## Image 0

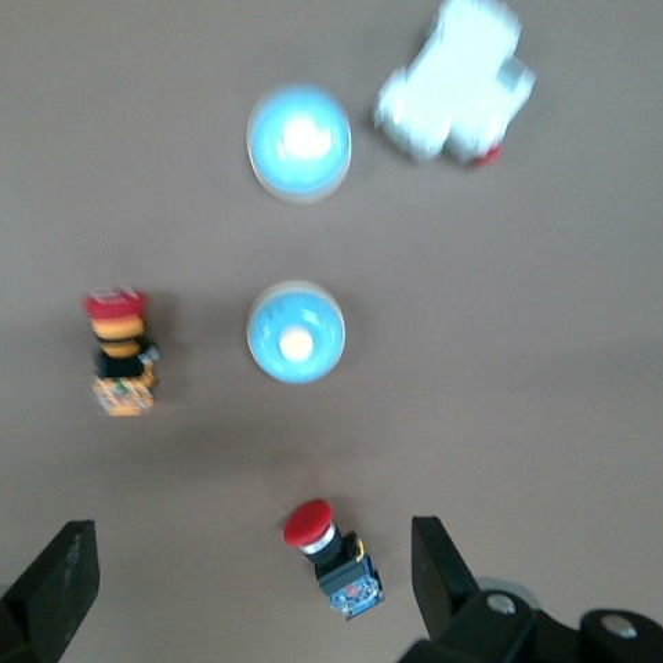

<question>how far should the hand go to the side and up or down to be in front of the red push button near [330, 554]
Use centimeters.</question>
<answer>right: 4.1 cm, down: 11.1 cm</answer>
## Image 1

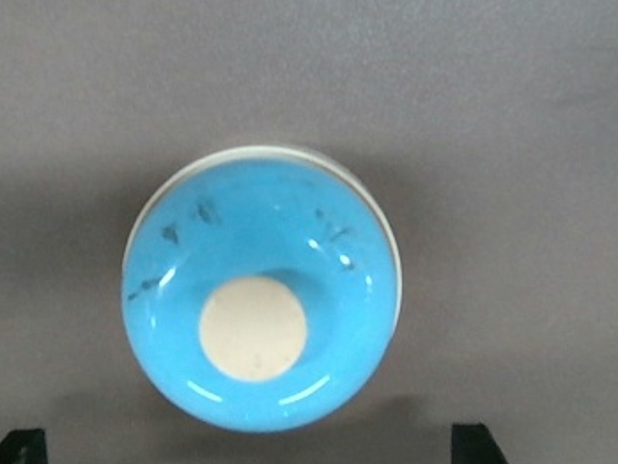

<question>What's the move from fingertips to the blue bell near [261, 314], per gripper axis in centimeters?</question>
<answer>right: 0.4 cm, up: 4.1 cm, back: 3.3 cm</answer>
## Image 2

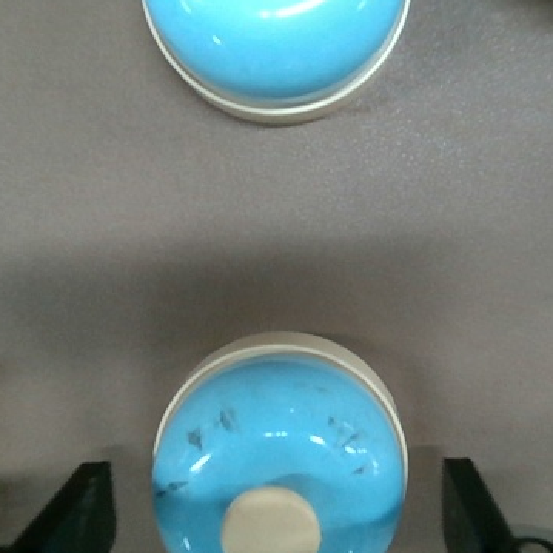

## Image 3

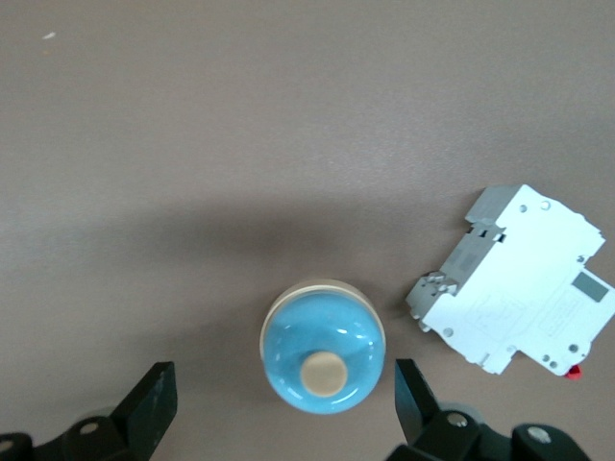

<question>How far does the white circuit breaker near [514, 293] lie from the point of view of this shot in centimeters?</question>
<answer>about 15.8 cm</answer>
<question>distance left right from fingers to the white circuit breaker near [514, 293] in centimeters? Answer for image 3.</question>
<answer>right: 9.8 cm</answer>
